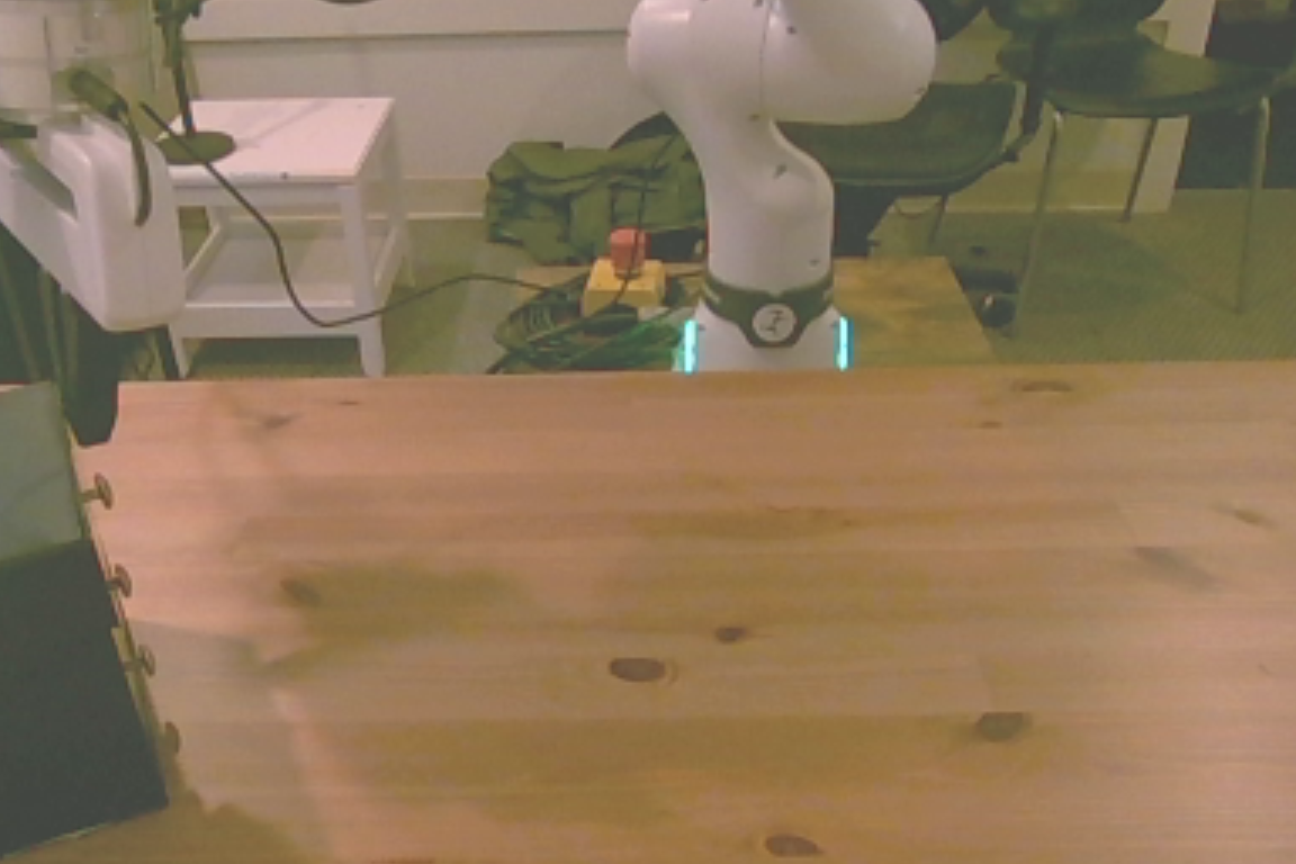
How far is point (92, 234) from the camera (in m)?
0.528
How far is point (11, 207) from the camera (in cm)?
61.9
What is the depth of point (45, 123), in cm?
55.1
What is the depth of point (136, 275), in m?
0.540
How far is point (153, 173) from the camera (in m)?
0.533
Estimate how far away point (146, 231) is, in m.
0.536
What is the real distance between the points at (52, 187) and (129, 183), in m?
0.068
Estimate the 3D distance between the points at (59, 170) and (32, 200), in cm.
5.3
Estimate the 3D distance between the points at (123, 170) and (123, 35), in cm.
7.1
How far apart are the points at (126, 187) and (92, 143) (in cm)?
2.3
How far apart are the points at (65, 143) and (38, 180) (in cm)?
6.0
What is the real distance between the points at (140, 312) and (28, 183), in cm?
9.8
